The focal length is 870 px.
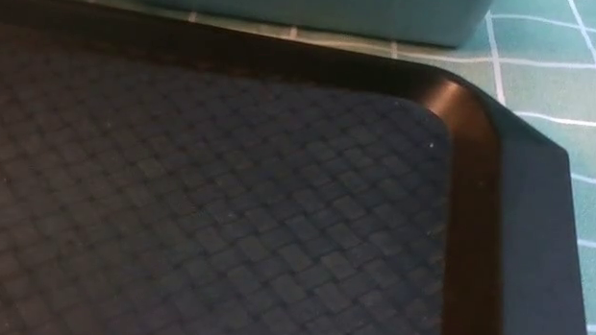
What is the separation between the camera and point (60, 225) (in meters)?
0.29

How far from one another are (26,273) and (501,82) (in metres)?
0.23

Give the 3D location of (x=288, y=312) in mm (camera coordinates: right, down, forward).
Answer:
(-3, 46, 273)

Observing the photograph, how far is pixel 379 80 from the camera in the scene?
372mm

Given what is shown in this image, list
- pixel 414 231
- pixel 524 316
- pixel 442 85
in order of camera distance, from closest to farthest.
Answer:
pixel 524 316, pixel 414 231, pixel 442 85

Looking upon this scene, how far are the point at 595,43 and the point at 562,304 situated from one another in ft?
0.71

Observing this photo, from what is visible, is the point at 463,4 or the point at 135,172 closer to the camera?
the point at 135,172

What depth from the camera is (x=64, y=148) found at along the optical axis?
1.058ft

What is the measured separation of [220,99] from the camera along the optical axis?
35.5 centimetres

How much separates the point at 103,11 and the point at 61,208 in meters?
0.12

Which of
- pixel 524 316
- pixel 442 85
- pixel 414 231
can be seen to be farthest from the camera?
pixel 442 85

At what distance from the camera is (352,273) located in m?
0.29

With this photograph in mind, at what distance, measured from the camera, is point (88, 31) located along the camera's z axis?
379mm

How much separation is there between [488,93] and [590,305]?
0.405 feet

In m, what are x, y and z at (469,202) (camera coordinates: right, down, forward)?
(0.061, 0.012, 0.308)

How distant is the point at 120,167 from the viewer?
0.32 m

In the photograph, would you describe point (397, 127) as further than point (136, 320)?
Yes

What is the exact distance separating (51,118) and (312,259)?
11.8 centimetres

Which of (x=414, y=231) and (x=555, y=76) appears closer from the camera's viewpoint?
(x=414, y=231)

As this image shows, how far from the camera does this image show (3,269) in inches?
10.85

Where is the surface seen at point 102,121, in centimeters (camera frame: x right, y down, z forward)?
(-7.4, -1.7, 33.6)

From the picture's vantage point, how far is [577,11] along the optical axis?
450mm

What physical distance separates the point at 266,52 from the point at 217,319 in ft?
0.48
